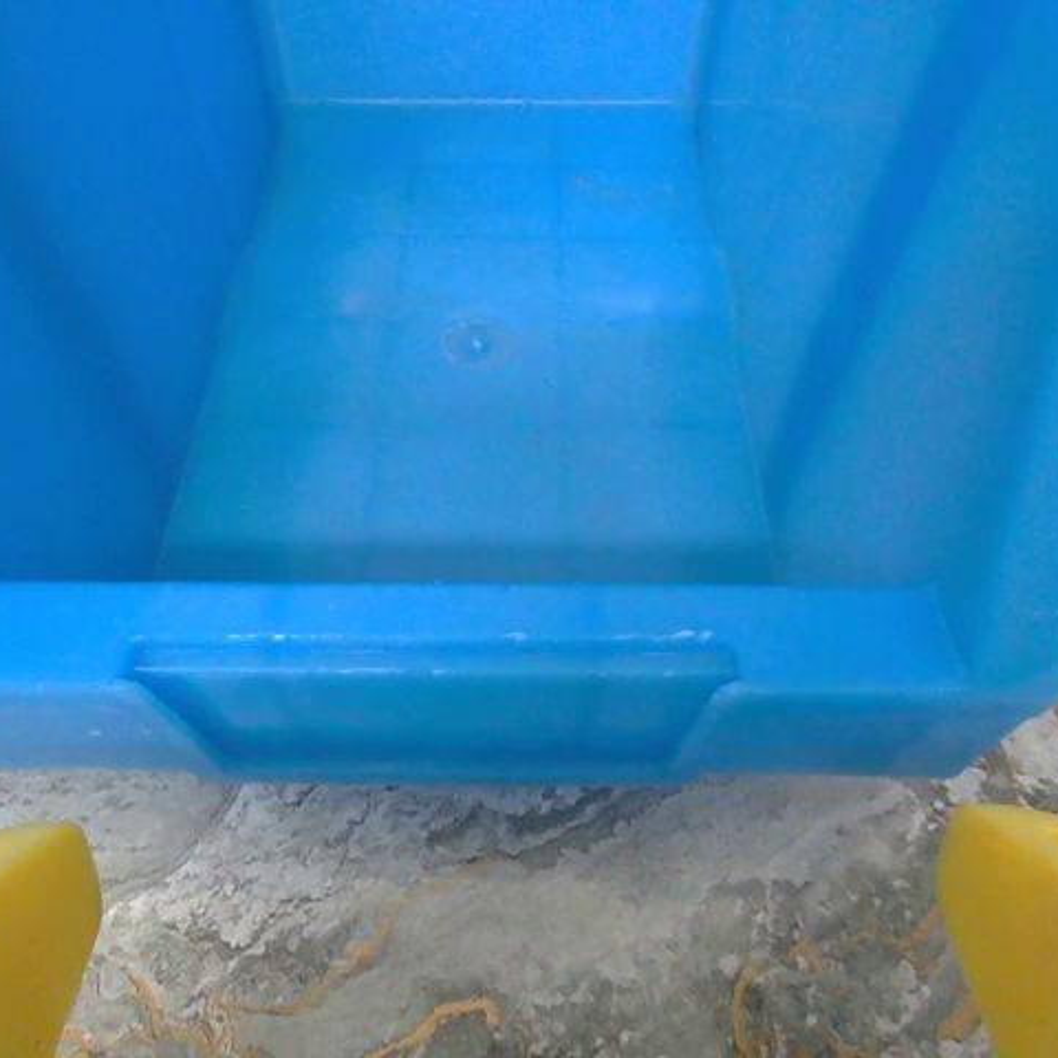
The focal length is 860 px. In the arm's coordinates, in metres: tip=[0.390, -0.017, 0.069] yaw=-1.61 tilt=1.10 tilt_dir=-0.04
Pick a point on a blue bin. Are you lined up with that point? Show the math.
Blue bin: pixel (463, 391)
Going straight down, the gripper lands at: (518, 960)
Gap right in the picture ≈ -0.011 m
Gap up in the picture ≈ 0.119 m
Picture right, in the arm's axes = (cos(yaw), sin(yaw)) = (cos(-1.61), sin(-1.61)) = (-0.039, -0.999)
Picture up, in the arm's axes = (-sin(yaw), cos(yaw)) = (0.999, -0.039)
Move = gap right × picture right + gap up × picture up = -0.011 × (-0.039, -0.999) + 0.119 × (0.999, -0.039) = (0.119, 0.006) m
New position = tip + move = (0.390, -0.017) + (0.119, 0.006) = (0.509, -0.011) m
Length of the move = √(0.119² + 0.006²) = 0.119 m
Lined up (within 0.02 m)? 0.119 ≥ 0.02, so no
